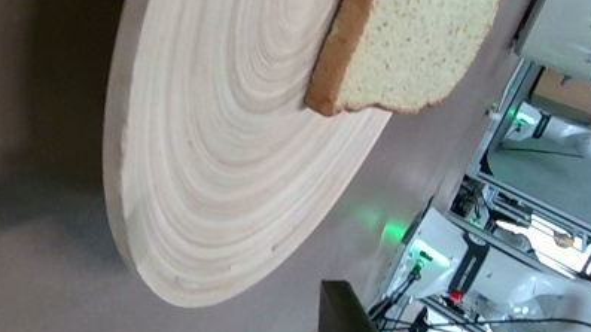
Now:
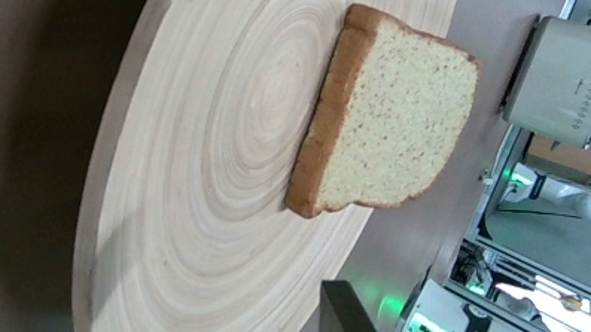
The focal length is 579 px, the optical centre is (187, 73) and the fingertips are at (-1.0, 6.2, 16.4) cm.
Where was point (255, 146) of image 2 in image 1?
[279, 37]
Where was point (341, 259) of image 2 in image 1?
[355, 166]
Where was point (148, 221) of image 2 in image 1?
[174, 96]
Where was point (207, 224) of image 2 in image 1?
[230, 111]
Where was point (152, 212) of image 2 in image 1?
[179, 88]
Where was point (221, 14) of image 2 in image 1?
out of view
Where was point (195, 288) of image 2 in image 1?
[217, 175]
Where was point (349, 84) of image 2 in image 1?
out of view
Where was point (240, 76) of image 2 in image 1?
out of view
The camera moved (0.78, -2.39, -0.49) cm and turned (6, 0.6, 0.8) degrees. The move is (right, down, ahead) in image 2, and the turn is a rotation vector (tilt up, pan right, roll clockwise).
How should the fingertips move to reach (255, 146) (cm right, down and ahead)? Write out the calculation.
Same point in image 1: (279, 37)
Lens distortion: small
Corrected for the turn = (279, 37) rotated by (-6, -0.6, -0.8) degrees = (273, 96)
Disparity in y = 96 - 146 = -50 px
Pixels from centre = 96 - 73 = 23 px
Depth = (focal length * move down - pixels from centre * move ahead) / disparity = (579 * (-2.39) - 23 * (-0.49)) / (-50) = (-1383.81 - (-11.27)) / (-50) = -1372.54 / (-50) = 27.5 cm
Right of the camera = (x - centre x) * depth / focal length = (255 - 187) * 27.5 / 579 = 3.2 cm
Down from the camera = (y - centre y) * depth / focal length = (146 - 73) * 27.5 / 579 = 3.5 cm
From the fingertips = (right, down, depth) - fingertips = (3.2, 3.5, 27.5) - (-1.0, 6.2, 16.4) = (4.2, -2.7, 11.1) cm
Between the fingers? no
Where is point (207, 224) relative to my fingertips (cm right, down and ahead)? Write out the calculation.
Same point in image 1: (230, 111)
Lens distortion: small
Corrected for the turn = (230, 111) rotated by (-6, -0.6, -0.8) degrees = (225, 172)
Disparity in y = 172 - 224 = -52 px
Pixels from centre = 172 - 73 = 99 px
Depth = (focal length * move down - pixels from centre * move ahead) / disparity = (579 * (-2.39) - 99 * (-0.49)) / (-52) = (-1383.81 - (-48.51)) / (-52) = -1335.3 / (-52) = 25.7 cm
Right of the camera = (x - centre x) * depth / focal length = (207 - 187) * 25.7 / 579 = 0.9 cm
Down from the camera = (y - centre y) * depth / focal length = (224 - 73) * 25.7 / 579 = 6.7 cm
From the fingertips = (right, down, depth) - fingertips = (0.9, 6.7, 25.7) - (-1.0, 6.2, 16.4) = (1.9, 0.5, 9.3) cm
Between the fingers? no
